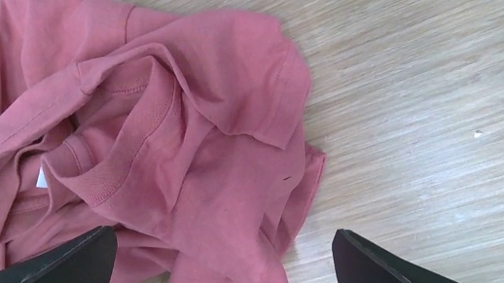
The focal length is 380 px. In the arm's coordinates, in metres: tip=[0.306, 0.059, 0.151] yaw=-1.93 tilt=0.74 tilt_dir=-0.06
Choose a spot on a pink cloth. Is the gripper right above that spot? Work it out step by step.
Pink cloth: at (159, 120)
Going straight down, the gripper lands at: (260, 196)
Offset right in the image ≈ -0.059 m
Offset up in the image ≈ 0.045 m
Image right, in the arm's axes = (cos(yaw), sin(yaw)) = (cos(-1.93), sin(-1.93)) = (-0.352, -0.936)
Image up, in the arm's axes = (-sin(yaw), cos(yaw)) = (0.936, -0.352)
Move = offset right × image right + offset up × image up = -0.059 × (-0.352, -0.936) + 0.045 × (0.936, -0.352) = (0.063, 0.039) m
New position = tip + move = (0.306, 0.059) + (0.063, 0.039) = (0.369, 0.098) m
Distance to move = √(0.063² + 0.039²) = 0.074 m
Lined up (within 0.02 m)? 0.074 ≥ 0.02, so no
